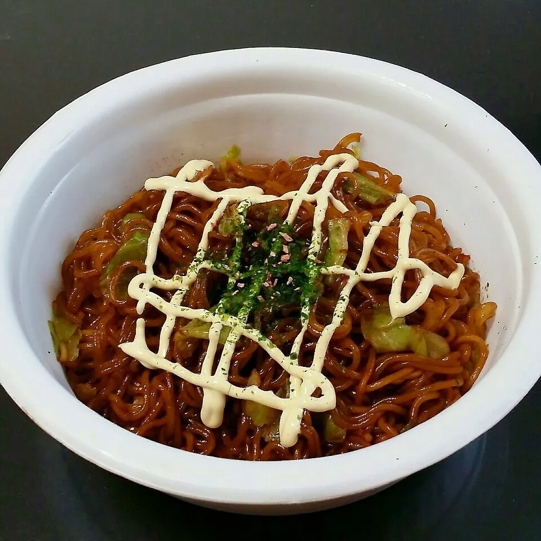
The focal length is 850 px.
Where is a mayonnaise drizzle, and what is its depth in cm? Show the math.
Pixel: (238, 323)
Opposite edges: (128, 354), (410, 233)
Span in the image = sqrt((410 - 128)^2 + (354 - 233)^2) = 307 px
Actual span ≈ 9.1 cm
Distance from the camera = focal length * actual span / span in the image = 850 * 9.1 / 307 = 25.2 cm
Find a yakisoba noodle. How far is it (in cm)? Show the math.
Pixel: (273, 309)
Opposite edges: (57, 313), (493, 309)
Span in the image = sqrt((493 - 57)^2 + (313 - 309)^2) = 436 px
Actual span ≈ 13.2 cm
Distance from the camera = focal length * actual span / span in the image = 850 * 13.2 / 436 = 25.7 cm
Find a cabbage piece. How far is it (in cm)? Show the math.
Pixel: (401, 335)
Opposite edges: (360, 321), (448, 351)
Span in the image = sqrt((448 - 360)^2 + (351 - 321)^2) = 93 px
Actual span ≈ 2.7 cm
Distance from the camera = focal length * actual span / span in the image = 850 * 2.7 / 93 = 24.7 cm
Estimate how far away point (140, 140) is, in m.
0.293
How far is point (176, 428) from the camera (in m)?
0.251
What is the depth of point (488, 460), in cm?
27.9
